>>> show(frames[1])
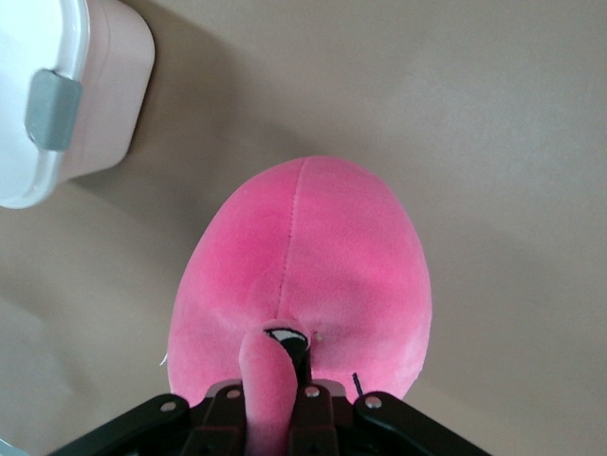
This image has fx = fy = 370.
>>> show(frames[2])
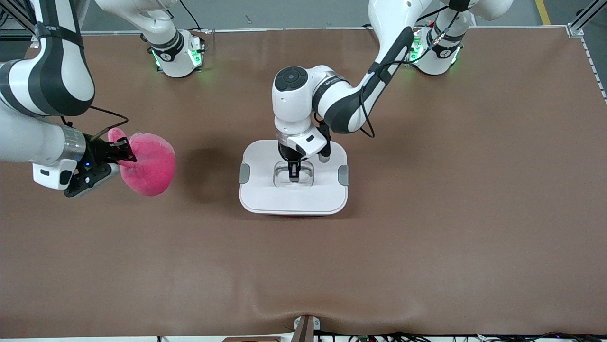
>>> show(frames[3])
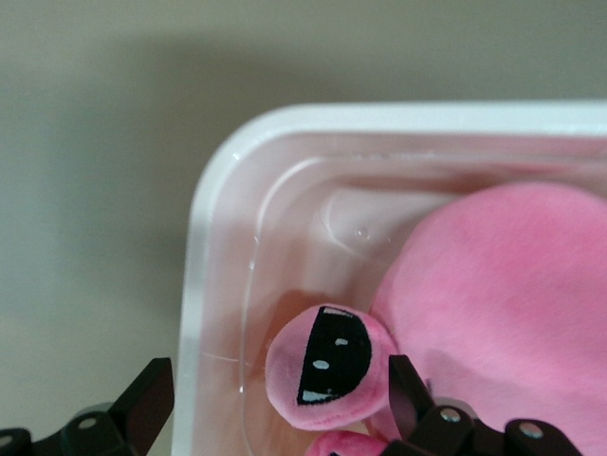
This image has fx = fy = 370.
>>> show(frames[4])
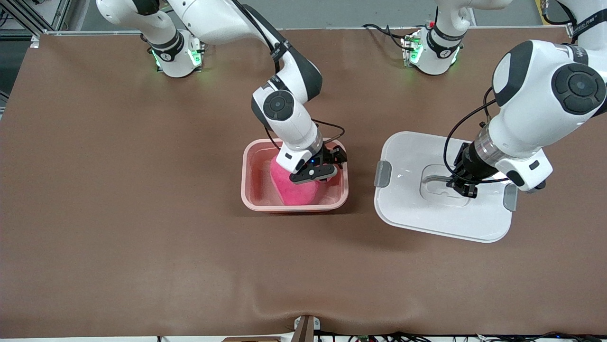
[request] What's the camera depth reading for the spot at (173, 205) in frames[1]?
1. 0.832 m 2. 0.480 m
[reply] 2
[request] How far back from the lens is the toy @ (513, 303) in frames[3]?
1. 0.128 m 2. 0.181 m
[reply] 2
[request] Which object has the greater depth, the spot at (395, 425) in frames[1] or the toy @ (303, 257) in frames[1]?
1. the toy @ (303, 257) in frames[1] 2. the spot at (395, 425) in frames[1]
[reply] 1
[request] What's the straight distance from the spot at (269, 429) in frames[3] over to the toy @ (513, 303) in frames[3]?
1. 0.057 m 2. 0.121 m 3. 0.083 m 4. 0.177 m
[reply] 4
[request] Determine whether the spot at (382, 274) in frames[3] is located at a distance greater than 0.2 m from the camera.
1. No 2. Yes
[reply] 2
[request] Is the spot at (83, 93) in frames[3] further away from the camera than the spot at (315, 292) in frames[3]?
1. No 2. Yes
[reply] 2
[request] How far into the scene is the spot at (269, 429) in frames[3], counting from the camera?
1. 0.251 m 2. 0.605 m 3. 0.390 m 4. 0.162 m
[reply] 1
